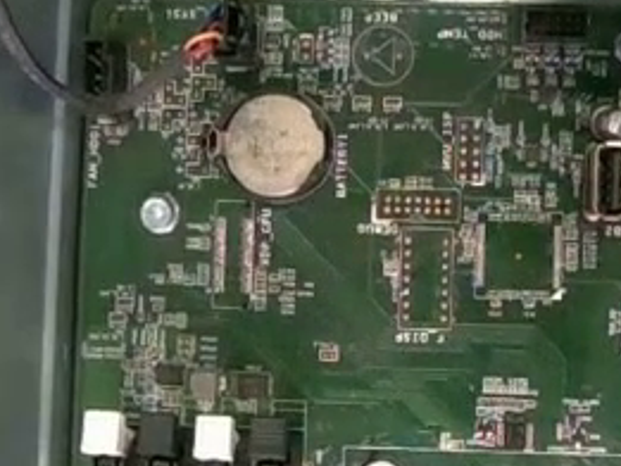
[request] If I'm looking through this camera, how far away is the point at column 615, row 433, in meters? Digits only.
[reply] 0.182
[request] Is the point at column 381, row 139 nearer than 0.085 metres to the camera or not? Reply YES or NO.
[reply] NO
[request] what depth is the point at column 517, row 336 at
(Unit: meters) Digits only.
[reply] 0.185
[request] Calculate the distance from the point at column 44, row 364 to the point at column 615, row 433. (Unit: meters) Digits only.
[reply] 0.112
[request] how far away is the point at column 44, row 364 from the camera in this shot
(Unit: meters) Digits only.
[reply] 0.194
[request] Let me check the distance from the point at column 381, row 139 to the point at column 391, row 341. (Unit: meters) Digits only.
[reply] 0.040
